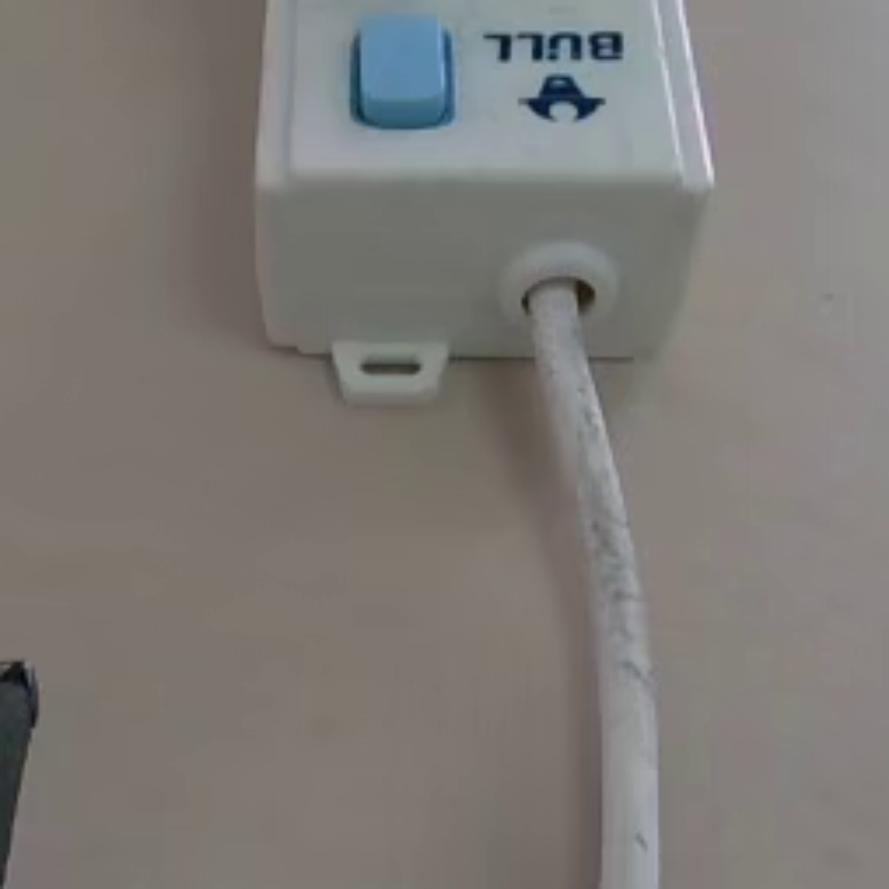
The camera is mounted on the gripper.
Operator: From this photo, how wide is the blue switch at (404,75)?
Robot: around 1.3 cm
Operator: Give me the range from the camera to the blue switch at (404,75).
Robot: around 17.1 cm
